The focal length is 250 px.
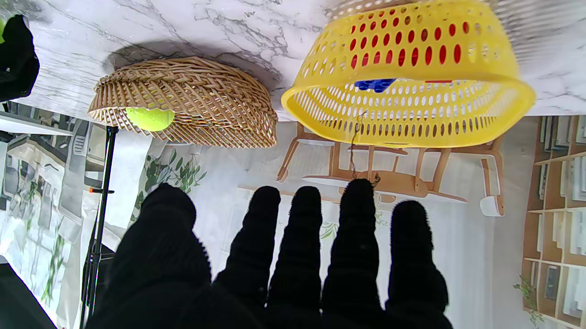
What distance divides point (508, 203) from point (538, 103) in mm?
437

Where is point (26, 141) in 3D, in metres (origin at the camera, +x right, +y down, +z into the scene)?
(-2.381, -0.301, 2.240)

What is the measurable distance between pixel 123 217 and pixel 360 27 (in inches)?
52.83

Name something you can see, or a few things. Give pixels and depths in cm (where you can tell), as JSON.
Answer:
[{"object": "red block", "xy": [437, 81], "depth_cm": 13.3}, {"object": "blue block", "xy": [375, 84]}, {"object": "yellow plastic basket", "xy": [407, 114], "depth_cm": 27.3}]

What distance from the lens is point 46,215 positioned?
1682 millimetres

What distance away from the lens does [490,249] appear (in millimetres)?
586

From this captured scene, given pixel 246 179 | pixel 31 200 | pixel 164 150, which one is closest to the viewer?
pixel 246 179

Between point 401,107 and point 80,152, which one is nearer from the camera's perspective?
point 401,107

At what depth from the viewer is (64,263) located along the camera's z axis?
143.2 centimetres

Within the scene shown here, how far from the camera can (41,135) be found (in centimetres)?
203.6

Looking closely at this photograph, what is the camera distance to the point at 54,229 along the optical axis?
157.5 cm

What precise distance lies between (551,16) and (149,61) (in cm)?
36.7

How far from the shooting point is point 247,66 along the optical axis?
0.30 meters

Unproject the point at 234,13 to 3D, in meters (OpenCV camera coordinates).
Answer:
(-0.044, -0.134, 0.206)

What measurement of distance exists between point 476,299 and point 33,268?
247.0 cm

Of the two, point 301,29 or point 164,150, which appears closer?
point 301,29

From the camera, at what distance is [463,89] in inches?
9.27

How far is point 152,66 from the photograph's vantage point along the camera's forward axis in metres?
0.29
